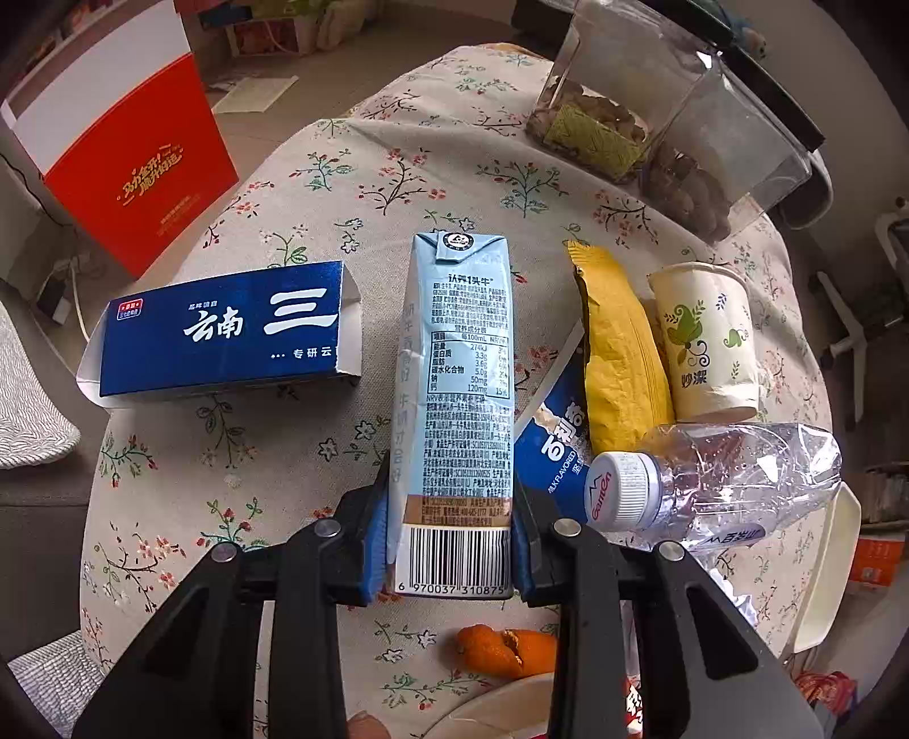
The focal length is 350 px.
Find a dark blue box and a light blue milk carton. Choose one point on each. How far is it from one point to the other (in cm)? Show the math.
Dark blue box: at (228, 330), depth ~ 9.7 cm
Light blue milk carton: at (458, 393), depth ~ 9.5 cm
Gap in the image plane ~ 7.6 cm
Depth gap = 9.7 - 9.5 = 0.2 cm
Distance = sqrt(gap in the image plane**2 + depth gap**2) = sqrt(7.6**2 + 0.2**2) = 7.6 cm
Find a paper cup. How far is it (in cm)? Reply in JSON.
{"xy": [708, 336], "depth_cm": 14.1}
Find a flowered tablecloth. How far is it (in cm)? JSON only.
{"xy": [239, 455], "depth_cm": 13.8}
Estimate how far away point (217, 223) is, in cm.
16.4
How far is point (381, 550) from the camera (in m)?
0.080
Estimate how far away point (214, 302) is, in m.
0.097
